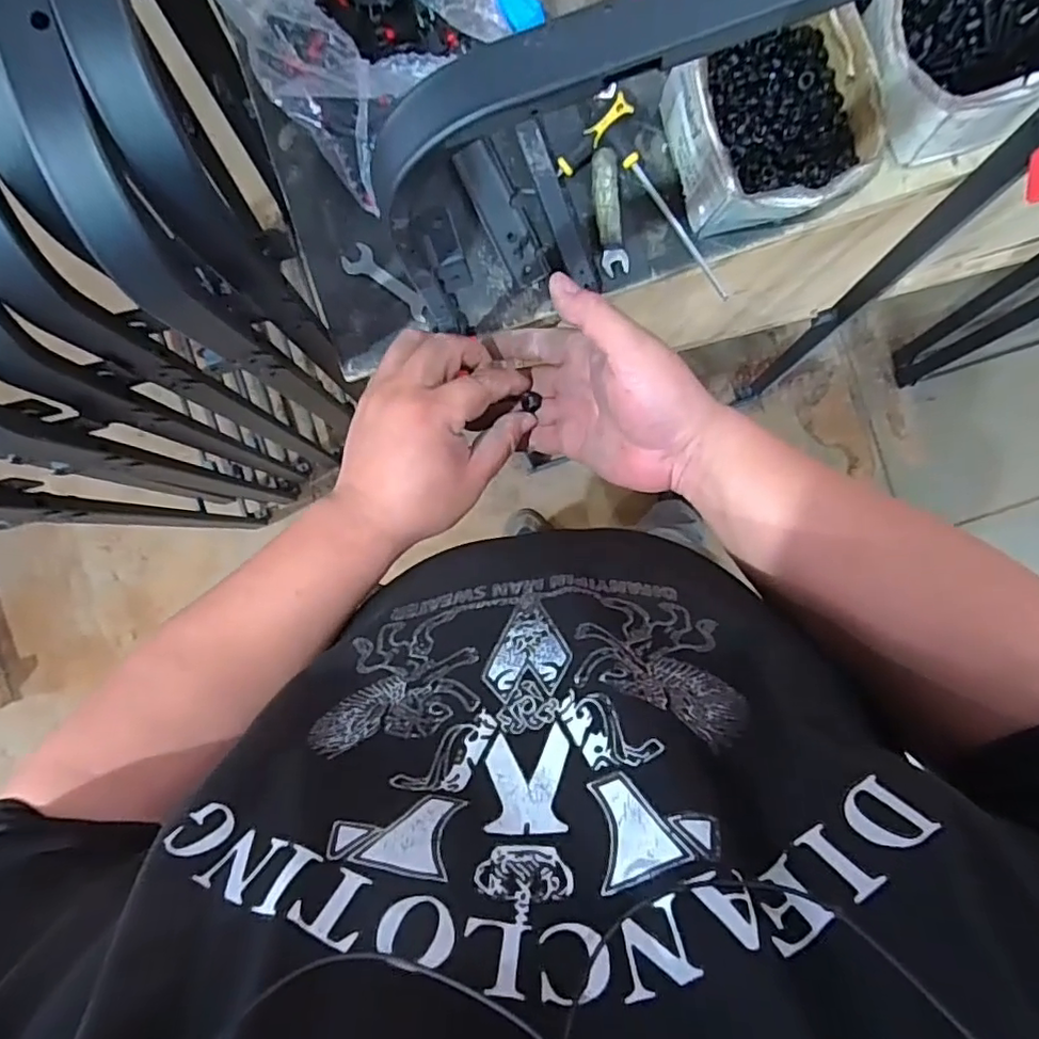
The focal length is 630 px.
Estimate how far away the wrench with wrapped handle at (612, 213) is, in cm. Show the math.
Edges: (601, 147), (616, 277)
Real size: about 12.0 cm
Apparent size = sqrt((616 - 601)^2 + (277 - 147)^2) = 131 px
Depth = focal length * real size / apparent size = 630 * 12.0 / 131 = 57.7 cm
